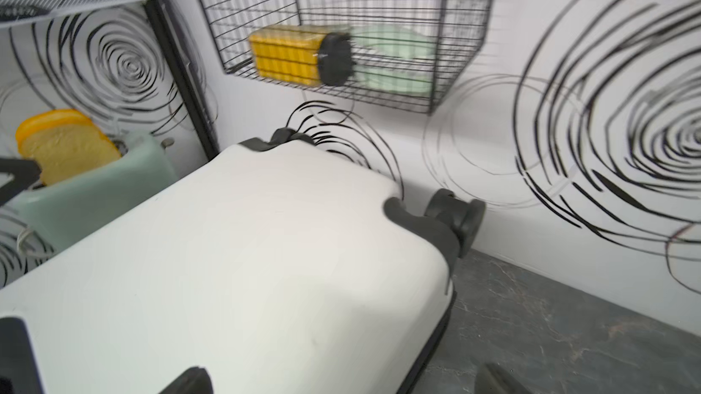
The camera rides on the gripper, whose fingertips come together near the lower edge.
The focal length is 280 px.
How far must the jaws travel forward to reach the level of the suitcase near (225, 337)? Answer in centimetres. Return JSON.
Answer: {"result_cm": 7.4}
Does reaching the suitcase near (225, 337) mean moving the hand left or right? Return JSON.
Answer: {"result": "left"}
